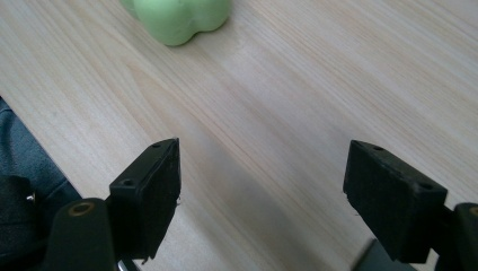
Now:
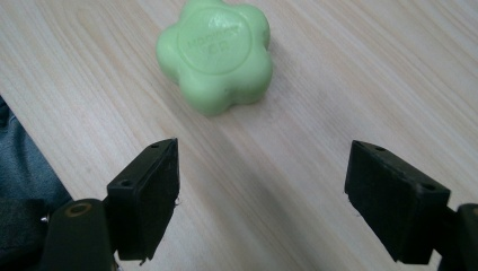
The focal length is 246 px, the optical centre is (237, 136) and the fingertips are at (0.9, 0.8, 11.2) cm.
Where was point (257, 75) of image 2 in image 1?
out of view
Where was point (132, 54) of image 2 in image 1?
[95, 2]
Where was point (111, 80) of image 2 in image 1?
[75, 28]
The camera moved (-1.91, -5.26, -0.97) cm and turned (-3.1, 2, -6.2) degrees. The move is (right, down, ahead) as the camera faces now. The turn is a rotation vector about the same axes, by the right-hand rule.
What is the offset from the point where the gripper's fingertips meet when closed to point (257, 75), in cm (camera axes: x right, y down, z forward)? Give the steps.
Match in image 1: out of view, so can't triangulate
Depth ≈ 12.5 cm
Right of the camera = (x - centre x) × depth / focal length = (257 - 237) × 12.5 / 246 = 1.0 cm
Down from the camera = (y - centre y) × depth / focal length = (75 - 136) × 12.5 / 246 = -3.1 cm
From the fingertips = (right, down, depth) - fingertips = (1.0, -3.1, 12.5) - (0.9, 0.8, 11.2) = (0.1, -3.9, 1.3) cm
Between the fingers? no
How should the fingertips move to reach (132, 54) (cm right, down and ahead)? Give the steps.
Match in image 1: (95, 2)
Lens distortion: small
Without the rotation = (95, 2) rotated by (3.1, -2, 6.2) degrees = (95, -35)
Shift in y = -35 - 54 = -89 px
Pixels from centre = -35 - 136 = -171 px
Depth = (focal length × move down - pixels from centre × move ahead) / shift = (246 × (-5.26) - (-171) × (-0.97)) / (-89) = (-1293.96 - 165.87) / (-89) = -1459.83 / (-89) = 16.4 cm
Right of the camera = (x - centre x) × depth / focal length = (132 - 237) × 16.4 / 246 = -7.0 cm
Down from the camera = (y - centre y) × depth / focal length = (54 - 136) × 16.4 / 246 = -5.5 cm
From the fingertips = (right, down, depth) - fingertips = (-7.0, -5.5, 16.4) - (0.9, 0.8, 11.2) = (-7.9, -6.3, 5.2) cm
Between the fingers? no
